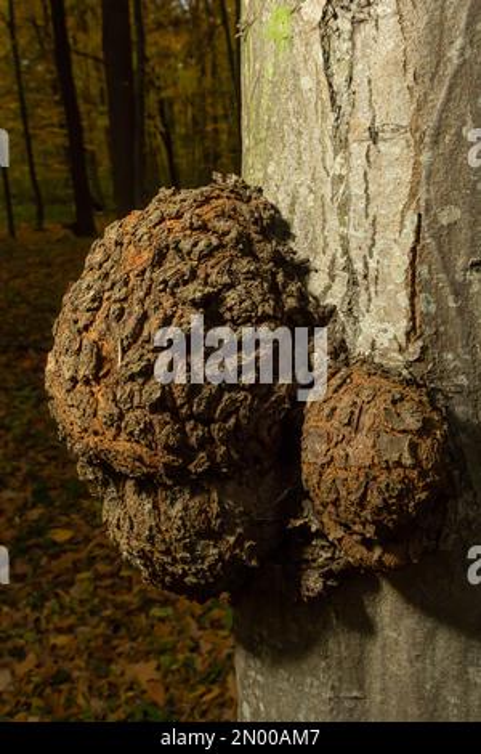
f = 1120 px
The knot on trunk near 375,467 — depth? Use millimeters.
853 mm.
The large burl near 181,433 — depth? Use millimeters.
890 mm.
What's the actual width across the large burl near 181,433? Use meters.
0.202 m.
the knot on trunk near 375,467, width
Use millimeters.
110 mm.
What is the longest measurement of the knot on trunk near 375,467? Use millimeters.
157 mm.
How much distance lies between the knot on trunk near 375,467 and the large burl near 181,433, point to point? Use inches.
6.2 in.
